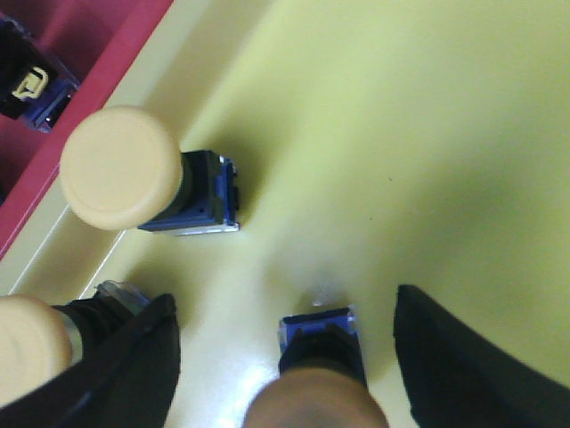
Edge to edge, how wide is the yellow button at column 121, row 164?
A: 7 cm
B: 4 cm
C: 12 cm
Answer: B
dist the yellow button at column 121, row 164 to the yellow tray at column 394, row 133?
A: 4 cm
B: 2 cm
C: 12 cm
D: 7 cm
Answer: C
